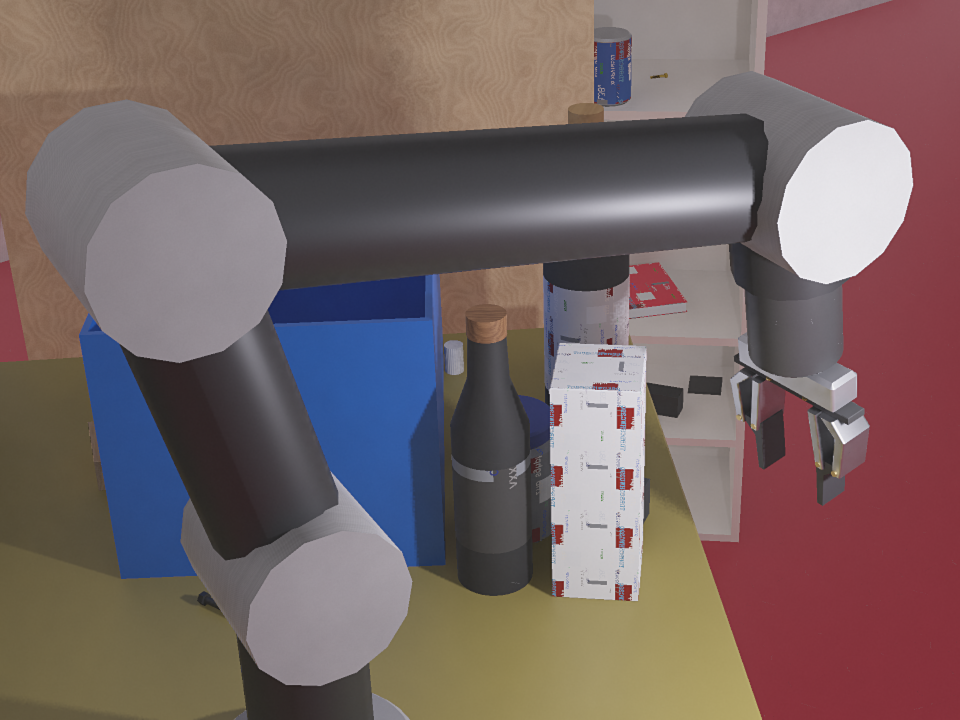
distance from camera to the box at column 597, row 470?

115.8 cm.

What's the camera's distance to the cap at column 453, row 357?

152.9 cm.

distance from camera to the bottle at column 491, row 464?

116.5 cm.

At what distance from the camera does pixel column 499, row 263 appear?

89.4 cm.

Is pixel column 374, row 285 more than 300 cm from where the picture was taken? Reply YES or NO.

NO.

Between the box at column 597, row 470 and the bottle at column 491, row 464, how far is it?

7.9 cm.

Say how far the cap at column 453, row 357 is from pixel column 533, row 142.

65.5 cm.

